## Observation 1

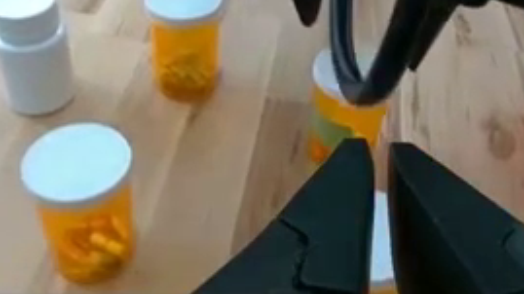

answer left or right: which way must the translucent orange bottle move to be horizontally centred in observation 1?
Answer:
Right.
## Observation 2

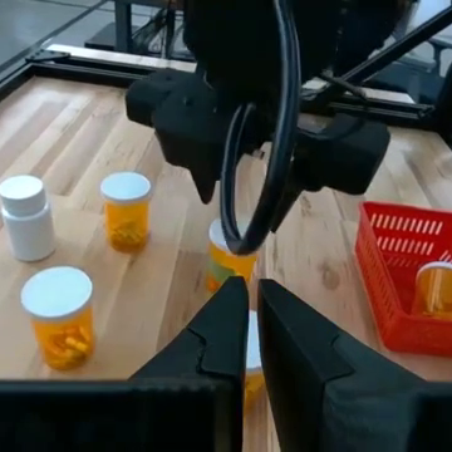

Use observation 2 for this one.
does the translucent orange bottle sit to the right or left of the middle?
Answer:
Left.
